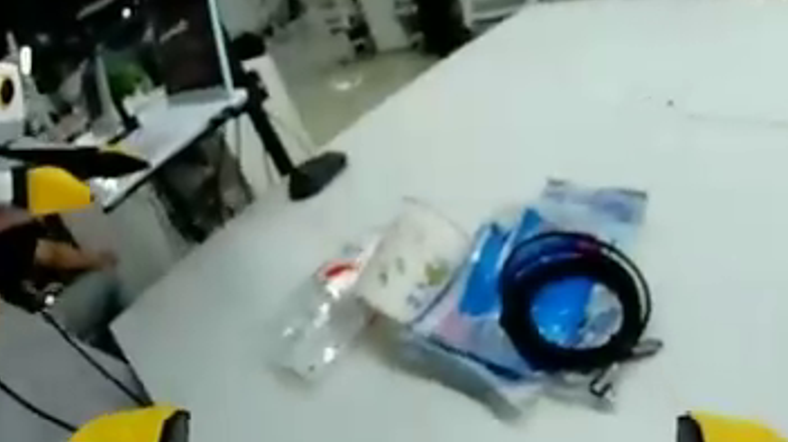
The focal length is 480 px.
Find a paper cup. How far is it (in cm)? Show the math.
Location: (423, 247)
Edges: (378, 310), (444, 218)
Apparent size = sqrt((444 - 378)^2 + (310 - 218)^2) = 113 px
Physical size ≈ 8.3 cm
Distance from the camera = focal length * physical size / apparent size = 480 * 8.3 / 113 = 35.3 cm
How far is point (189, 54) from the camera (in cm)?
68.3
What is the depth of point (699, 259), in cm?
31.8
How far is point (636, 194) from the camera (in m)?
0.371
